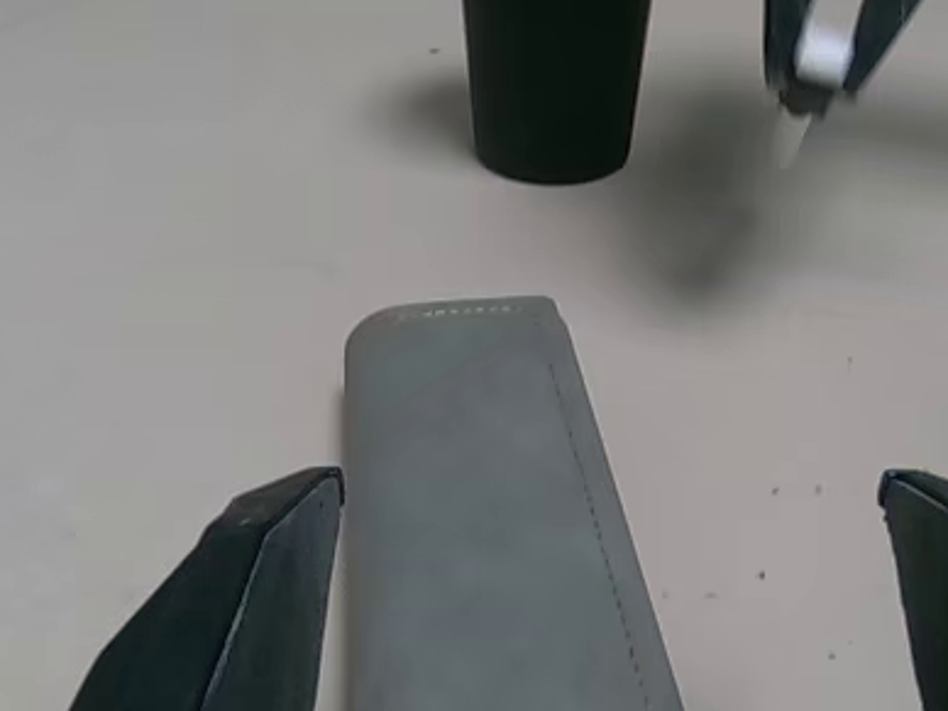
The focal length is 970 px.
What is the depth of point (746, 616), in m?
0.204
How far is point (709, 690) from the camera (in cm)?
19.0
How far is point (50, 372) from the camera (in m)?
0.262
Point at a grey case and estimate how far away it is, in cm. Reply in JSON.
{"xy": [514, 704], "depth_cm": 15.9}
